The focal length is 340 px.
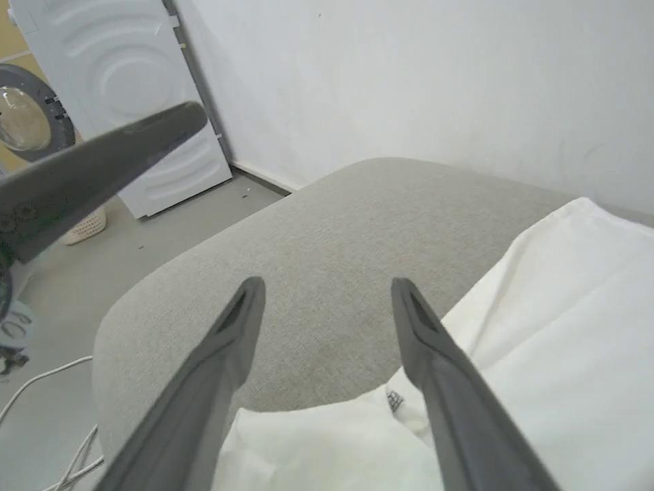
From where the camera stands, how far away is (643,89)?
35.7 cm

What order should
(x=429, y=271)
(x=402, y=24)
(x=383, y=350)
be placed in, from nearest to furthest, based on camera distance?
(x=383, y=350), (x=429, y=271), (x=402, y=24)

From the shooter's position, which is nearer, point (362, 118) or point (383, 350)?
point (383, 350)

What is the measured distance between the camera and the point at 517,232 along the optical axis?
0.294m

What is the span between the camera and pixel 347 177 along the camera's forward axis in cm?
46.8

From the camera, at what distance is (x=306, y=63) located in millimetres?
808

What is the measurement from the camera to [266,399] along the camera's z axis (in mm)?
220

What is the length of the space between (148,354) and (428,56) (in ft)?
1.889

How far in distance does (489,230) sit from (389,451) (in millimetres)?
210

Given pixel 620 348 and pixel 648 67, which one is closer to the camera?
pixel 620 348

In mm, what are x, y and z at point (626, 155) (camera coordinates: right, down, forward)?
(372, -112, 403)

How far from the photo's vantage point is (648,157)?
385mm

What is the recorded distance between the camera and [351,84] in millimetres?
722

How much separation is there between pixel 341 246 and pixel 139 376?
203 millimetres

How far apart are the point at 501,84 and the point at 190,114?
47.1cm

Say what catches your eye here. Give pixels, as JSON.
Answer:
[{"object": "pale basket", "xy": [84, 226]}, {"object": "white washing machine", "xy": [121, 81]}, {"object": "round door", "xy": [19, 117]}, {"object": "white cable", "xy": [33, 381]}]

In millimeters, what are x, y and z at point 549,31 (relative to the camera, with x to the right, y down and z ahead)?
(273, -264, 400)

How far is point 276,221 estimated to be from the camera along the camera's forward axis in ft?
1.323
